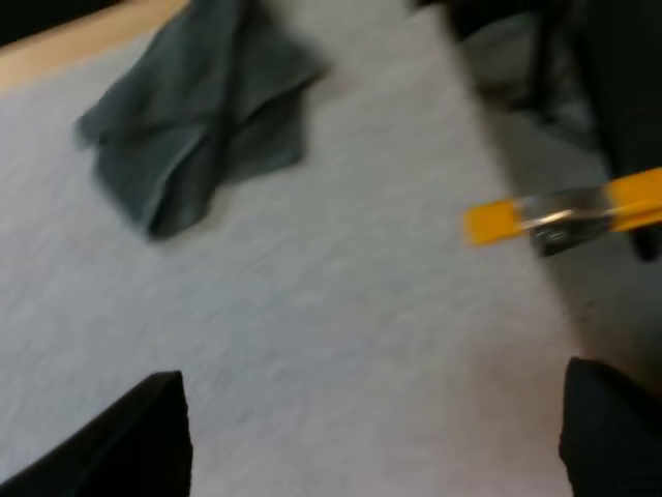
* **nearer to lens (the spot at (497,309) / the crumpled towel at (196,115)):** spot at (497,309)
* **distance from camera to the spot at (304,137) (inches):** 20
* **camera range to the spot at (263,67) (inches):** 20
